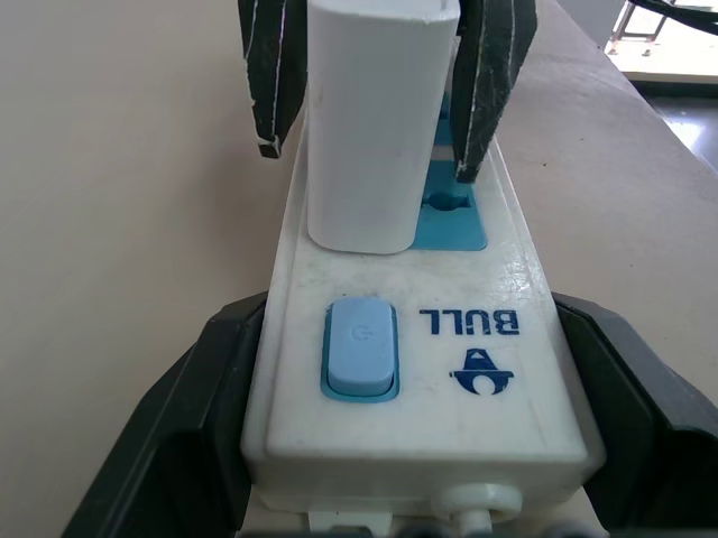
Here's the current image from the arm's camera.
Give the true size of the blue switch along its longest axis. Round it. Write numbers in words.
Two centimetres
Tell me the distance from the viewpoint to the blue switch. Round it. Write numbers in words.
Eight centimetres
